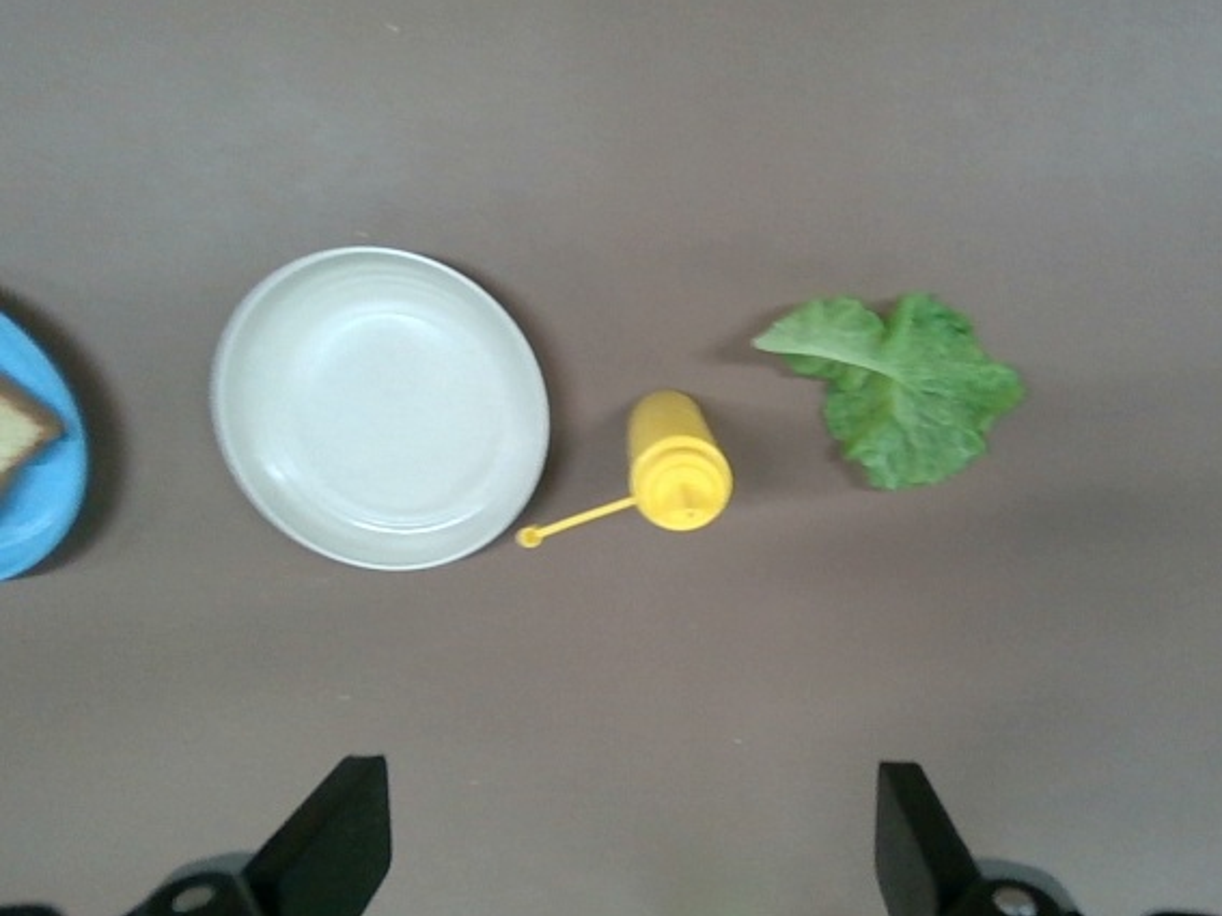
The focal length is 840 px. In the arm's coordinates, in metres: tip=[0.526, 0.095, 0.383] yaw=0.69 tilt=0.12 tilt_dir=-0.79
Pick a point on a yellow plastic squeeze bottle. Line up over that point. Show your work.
Yellow plastic squeeze bottle: at (677, 464)
Spot straight below the gripper: (661, 489)
Error right in the image ≈ 0.008 m
Error up in the image ≈ 0.011 m
Image right, in the arm's axes = (cos(yaw), sin(yaw)) = (cos(0.69), sin(0.69)) = (0.771, 0.637)
Image up, in the arm's axes = (-sin(yaw), cos(yaw)) = (-0.637, 0.771)
Move = error right · image right + error up · image up = 0.008 · (0.771, 0.637) + 0.011 · (-0.637, 0.771) = (-0.001, 0.014) m
Target = tip + move = (0.526, 0.095) + (-0.001, 0.014) = (0.525, 0.109) m
Distance to move = √((-0.001)² + 0.014²) = 0.014 m
Lined up before moving (within 0.02 m)? 0.014 < 0.02, so yes
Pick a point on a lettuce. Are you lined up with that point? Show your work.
Lettuce: at (917, 397)
Spot straight below the gripper: (661, 489)
Error right in the image ≈ 0.155 m
Error up in the image ≈ 0.023 m
Image right, in the arm's axes = (cos(yaw), sin(yaw)) = (cos(0.69), sin(0.69)) = (0.771, 0.637)
Image up, in the arm's axes = (-sin(yaw), cos(yaw)) = (-0.637, 0.771)
Move = error right · image right + error up · image up = 0.155 · (0.771, 0.637) + 0.023 · (-0.637, 0.771) = (0.105, 0.116) m
Target = tip + move = (0.526, 0.095) + (0.105, 0.116) = (0.631, 0.211) m
Distance to move = √(0.105² + 0.116²) = 0.156 m
Lined up (within 0.02 m)? 0.156 ≥ 0.02, so no
